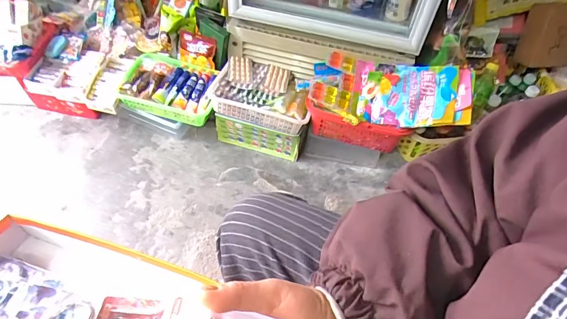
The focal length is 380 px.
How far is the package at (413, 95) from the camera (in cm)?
92.6
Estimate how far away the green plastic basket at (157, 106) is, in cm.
108.2
